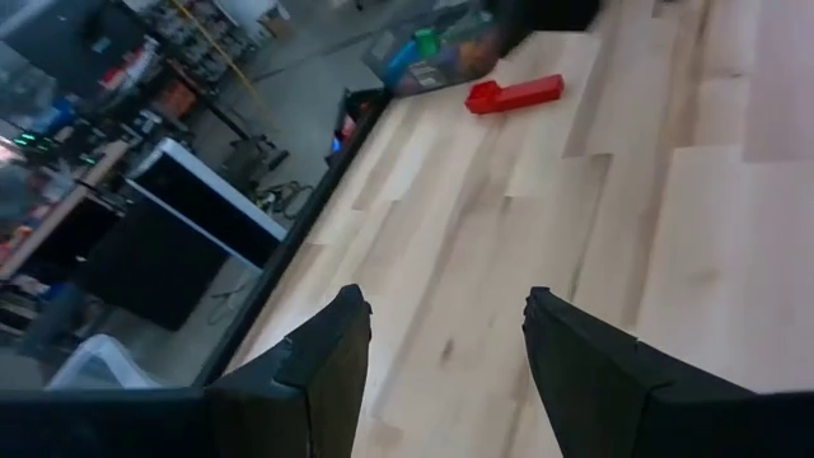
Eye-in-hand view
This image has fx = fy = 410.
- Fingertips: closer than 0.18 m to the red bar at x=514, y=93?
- no
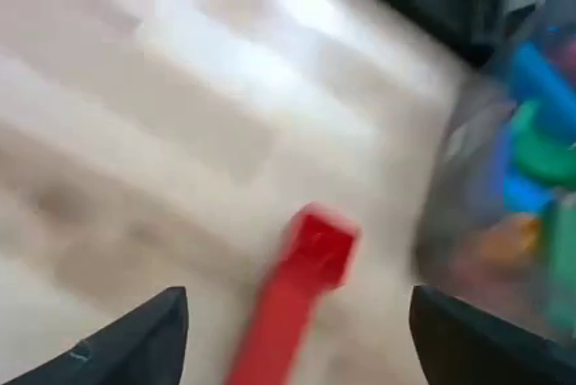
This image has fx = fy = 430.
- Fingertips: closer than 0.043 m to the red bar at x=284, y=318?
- no
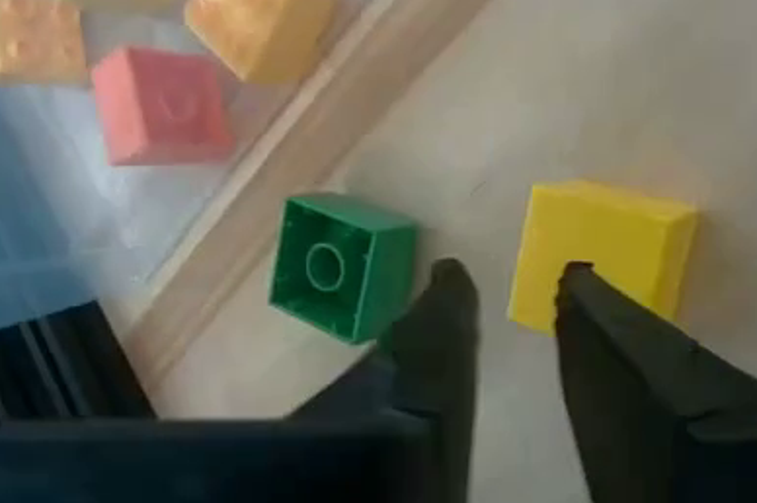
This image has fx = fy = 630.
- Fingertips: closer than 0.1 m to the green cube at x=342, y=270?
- yes
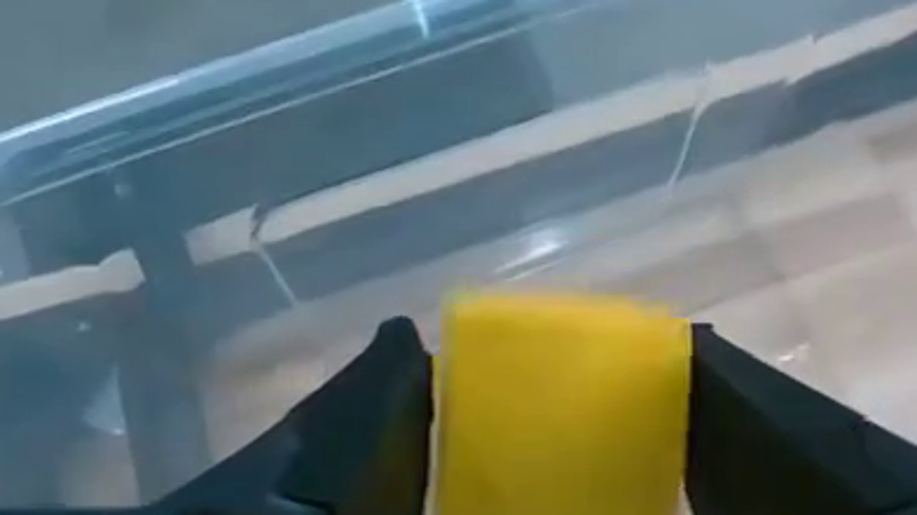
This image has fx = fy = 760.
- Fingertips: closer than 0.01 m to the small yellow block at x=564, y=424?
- no
